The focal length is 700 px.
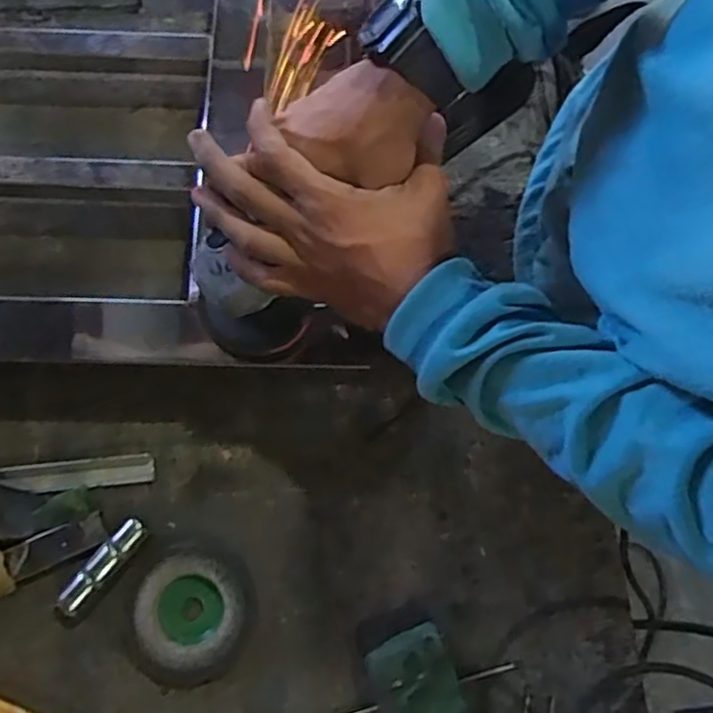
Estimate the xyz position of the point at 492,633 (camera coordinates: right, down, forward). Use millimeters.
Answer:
(103, 209, 535)

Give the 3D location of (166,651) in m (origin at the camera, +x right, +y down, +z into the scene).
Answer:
(-0.136, 0.211, 0.507)

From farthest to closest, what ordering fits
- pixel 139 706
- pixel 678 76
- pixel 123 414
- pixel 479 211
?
pixel 479 211 > pixel 123 414 > pixel 139 706 > pixel 678 76

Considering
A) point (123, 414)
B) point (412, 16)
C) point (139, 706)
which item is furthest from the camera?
point (123, 414)

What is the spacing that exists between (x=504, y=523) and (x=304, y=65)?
41.7 centimetres

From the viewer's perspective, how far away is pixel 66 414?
1.876ft

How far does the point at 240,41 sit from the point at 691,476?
52.7 cm

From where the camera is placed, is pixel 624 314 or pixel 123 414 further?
pixel 123 414

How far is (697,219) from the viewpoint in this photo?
11.26 inches

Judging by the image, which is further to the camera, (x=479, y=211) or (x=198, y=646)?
(x=479, y=211)

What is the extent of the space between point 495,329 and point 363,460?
24.5 centimetres

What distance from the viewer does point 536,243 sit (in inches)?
20.31

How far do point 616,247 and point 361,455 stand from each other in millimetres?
290

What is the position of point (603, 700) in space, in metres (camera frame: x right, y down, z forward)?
(0.184, 0.255, 0.527)

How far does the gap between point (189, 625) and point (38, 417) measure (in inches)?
8.14

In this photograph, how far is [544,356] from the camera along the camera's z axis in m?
0.35

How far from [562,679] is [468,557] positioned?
0.11 meters

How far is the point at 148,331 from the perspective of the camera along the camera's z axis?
51.6 centimetres

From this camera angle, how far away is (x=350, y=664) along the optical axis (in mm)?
521

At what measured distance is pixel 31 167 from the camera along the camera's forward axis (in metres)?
0.56

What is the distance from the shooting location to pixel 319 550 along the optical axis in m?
0.54

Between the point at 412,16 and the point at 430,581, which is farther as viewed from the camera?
the point at 430,581

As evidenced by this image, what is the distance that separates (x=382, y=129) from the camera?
0.39 metres
